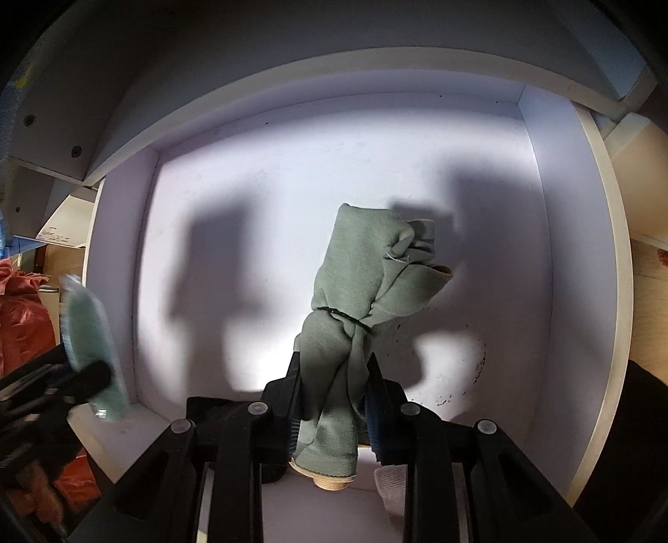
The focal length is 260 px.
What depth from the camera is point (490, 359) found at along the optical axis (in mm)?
146

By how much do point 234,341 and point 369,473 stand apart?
0.159 metres

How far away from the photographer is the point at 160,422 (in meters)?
0.235

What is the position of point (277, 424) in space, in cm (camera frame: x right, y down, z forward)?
(-1.7, 4.2, 7.2)

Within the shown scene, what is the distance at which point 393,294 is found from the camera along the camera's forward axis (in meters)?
0.093

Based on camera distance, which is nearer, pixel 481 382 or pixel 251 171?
pixel 481 382

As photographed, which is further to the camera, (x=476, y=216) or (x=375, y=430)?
(x=476, y=216)

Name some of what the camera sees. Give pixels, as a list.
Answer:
- white drawer [601,259]

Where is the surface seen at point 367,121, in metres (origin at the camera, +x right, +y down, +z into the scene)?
(0.028, -0.138, 0.176)

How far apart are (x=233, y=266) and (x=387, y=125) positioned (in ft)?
0.567

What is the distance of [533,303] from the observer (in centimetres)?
13.7

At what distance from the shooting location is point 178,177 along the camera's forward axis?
0.787 feet

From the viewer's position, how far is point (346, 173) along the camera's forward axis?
0.180 m

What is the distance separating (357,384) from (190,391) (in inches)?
8.52

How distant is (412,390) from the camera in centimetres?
16.3

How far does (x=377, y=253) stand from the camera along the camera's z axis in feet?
0.312

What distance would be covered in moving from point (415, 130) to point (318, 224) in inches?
4.21

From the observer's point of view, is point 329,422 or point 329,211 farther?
point 329,211
